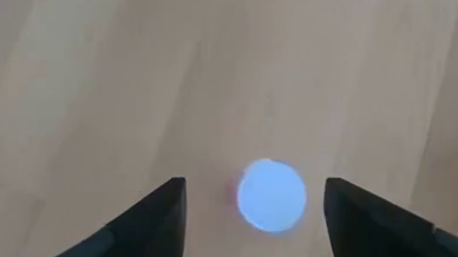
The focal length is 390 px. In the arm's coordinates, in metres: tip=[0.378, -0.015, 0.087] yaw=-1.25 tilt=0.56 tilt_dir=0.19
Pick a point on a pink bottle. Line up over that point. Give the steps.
Pink bottle: at (269, 196)
Where the gripper would land: (234, 206)
Error right in the image: about 0.013 m
Error up in the image: about 0.004 m
Image right, in the arm's axes = (cos(yaw), sin(yaw)) = (cos(-1.25), sin(-1.25)) = (0.315, -0.949)
Image up, in the arm's axes = (-sin(yaw), cos(yaw)) = (0.949, 0.315)
Move = error right * image right + error up * image up = 0.013 * (0.315, -0.949) + 0.004 * (0.949, 0.315) = (0.008, -0.011) m
Target = tip + move = (0.378, -0.015) + (0.008, -0.011) = (0.386, -0.026) m
Length of the move = sqrt(0.008^2 + (-0.011)^2) = 0.014 m
Already lined up (within 0.02 m)? 0.014 < 0.02, so yes
